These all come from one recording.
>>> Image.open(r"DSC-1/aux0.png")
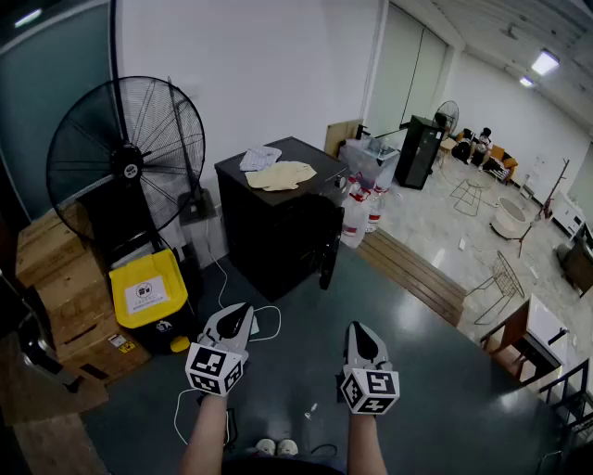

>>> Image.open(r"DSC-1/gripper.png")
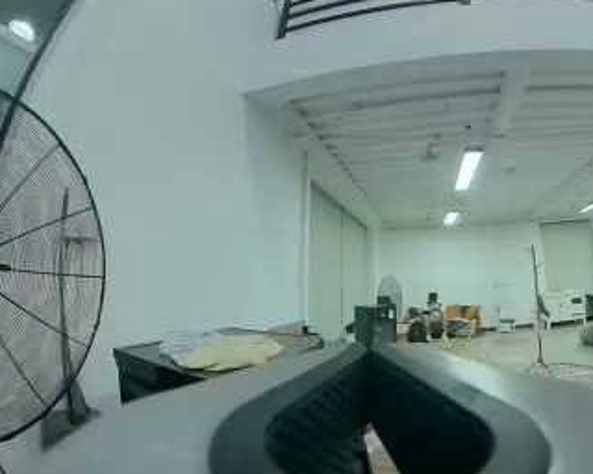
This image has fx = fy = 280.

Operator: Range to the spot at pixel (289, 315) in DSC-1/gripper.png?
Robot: 8 feet.
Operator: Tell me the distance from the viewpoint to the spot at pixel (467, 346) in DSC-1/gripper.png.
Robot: 14 feet.
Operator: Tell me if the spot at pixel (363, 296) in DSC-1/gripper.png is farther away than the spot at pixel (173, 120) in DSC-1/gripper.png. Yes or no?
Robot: Yes.
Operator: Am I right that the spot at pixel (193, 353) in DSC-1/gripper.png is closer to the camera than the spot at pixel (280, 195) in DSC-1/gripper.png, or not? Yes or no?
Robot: Yes.
